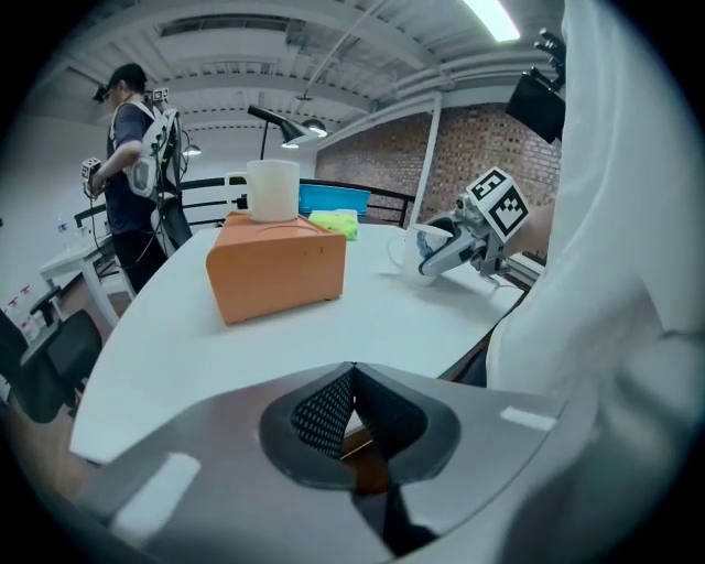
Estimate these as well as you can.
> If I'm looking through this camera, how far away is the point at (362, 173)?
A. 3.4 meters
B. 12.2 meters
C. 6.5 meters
A. 3.4 meters
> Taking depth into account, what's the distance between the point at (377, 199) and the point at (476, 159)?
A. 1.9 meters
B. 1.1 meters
A. 1.9 meters
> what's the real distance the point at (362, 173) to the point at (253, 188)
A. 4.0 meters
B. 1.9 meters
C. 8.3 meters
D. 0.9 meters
A. 4.0 meters
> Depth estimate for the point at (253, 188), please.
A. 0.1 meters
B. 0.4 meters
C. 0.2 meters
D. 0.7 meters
C. 0.2 meters
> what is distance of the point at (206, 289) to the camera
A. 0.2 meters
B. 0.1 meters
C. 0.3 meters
A. 0.2 meters
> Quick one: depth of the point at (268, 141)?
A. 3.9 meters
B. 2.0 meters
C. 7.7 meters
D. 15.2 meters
A. 3.9 meters
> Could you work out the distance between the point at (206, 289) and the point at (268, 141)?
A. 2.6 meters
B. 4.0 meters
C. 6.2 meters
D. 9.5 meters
C. 6.2 meters
